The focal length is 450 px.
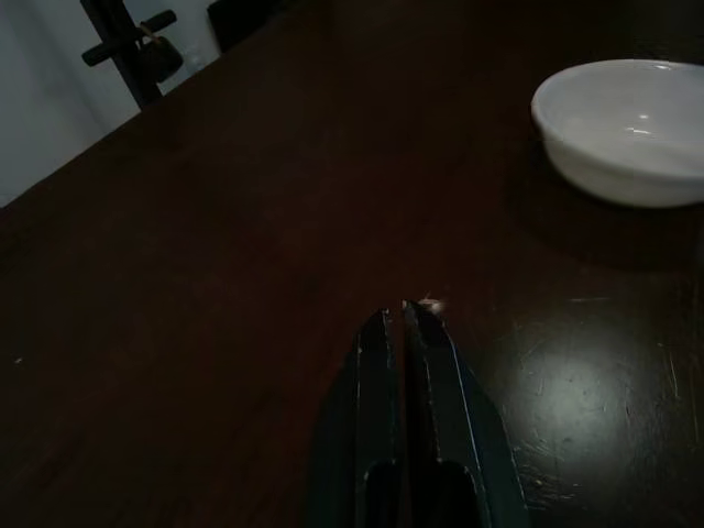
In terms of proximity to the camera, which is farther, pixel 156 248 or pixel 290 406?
pixel 156 248

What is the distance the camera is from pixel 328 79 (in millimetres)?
409

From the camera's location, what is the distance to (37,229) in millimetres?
314

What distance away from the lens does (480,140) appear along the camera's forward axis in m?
0.305

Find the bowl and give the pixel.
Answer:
[633,121]

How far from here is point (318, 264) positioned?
244mm

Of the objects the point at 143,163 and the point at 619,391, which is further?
the point at 143,163

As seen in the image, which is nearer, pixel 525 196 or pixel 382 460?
pixel 382 460

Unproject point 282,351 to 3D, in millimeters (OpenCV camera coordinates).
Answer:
(-35, 38, 210)

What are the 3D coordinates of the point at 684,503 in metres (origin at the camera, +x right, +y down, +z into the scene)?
(0.105, 0.075, 0.147)

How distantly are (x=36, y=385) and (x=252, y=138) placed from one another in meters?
0.219

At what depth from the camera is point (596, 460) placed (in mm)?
159

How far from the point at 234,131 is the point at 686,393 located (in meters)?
0.334

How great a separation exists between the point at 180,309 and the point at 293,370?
3.04 inches

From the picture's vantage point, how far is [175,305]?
240 mm

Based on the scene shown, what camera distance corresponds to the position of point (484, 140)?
0.304m

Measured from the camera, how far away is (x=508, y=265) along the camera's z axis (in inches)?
8.88

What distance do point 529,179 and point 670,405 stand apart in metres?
0.145
